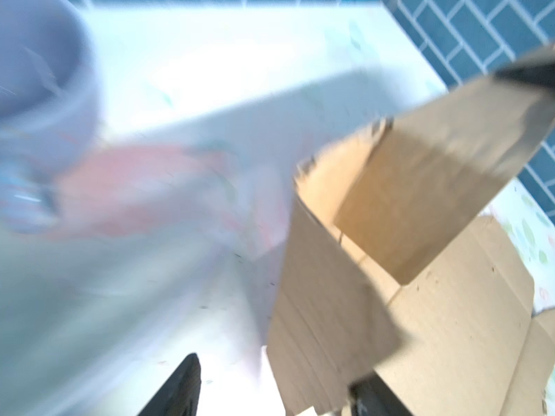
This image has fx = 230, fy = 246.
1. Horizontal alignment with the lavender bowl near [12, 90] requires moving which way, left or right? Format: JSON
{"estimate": "left"}
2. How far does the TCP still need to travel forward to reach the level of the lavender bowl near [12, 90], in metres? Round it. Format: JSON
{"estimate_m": 0.14}
